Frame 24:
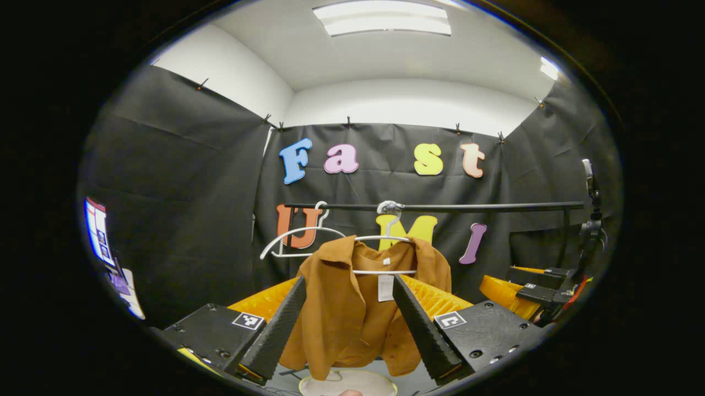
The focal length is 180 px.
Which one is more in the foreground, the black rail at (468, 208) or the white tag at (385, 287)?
The black rail.

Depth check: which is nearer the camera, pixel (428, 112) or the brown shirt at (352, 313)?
The brown shirt at (352, 313).

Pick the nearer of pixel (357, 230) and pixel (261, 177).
Pixel (357, 230).

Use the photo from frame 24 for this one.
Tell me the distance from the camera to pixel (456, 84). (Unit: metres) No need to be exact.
1.34 meters.

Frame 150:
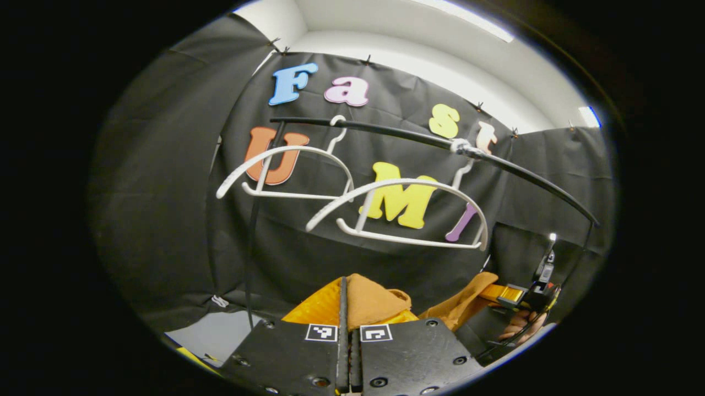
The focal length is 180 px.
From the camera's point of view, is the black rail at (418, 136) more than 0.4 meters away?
No.

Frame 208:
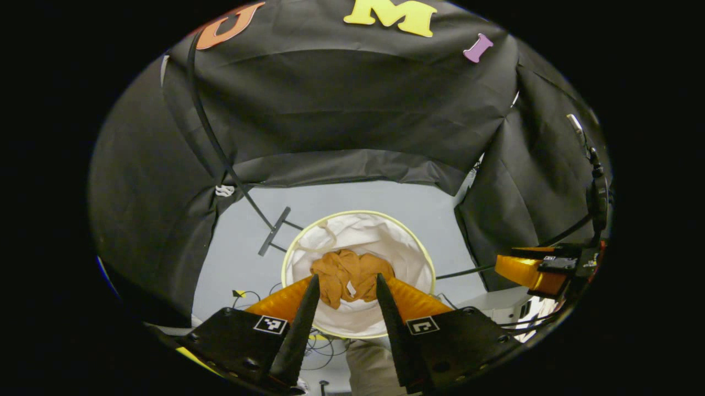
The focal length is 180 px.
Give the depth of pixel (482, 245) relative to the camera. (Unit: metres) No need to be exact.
0.72 meters.

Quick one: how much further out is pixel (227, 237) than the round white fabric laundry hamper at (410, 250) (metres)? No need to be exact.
0.34 meters.

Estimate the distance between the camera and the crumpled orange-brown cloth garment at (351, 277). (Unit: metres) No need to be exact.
0.62 meters.

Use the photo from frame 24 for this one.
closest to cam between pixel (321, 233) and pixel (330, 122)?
Pixel (321, 233).

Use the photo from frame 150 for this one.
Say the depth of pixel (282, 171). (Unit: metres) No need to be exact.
0.68 meters.

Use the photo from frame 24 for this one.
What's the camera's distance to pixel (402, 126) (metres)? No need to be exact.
0.97 meters.

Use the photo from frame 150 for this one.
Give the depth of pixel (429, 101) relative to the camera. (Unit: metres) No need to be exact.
0.69 meters.

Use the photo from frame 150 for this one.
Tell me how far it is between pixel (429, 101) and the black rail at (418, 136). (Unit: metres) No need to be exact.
0.71 meters.

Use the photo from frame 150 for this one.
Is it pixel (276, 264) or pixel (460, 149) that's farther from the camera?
Pixel (276, 264).

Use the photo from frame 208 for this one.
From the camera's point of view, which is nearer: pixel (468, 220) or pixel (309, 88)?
Pixel (309, 88).

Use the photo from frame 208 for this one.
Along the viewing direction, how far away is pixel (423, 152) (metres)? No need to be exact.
0.89 meters.

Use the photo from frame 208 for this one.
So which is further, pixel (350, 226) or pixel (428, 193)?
Pixel (428, 193).

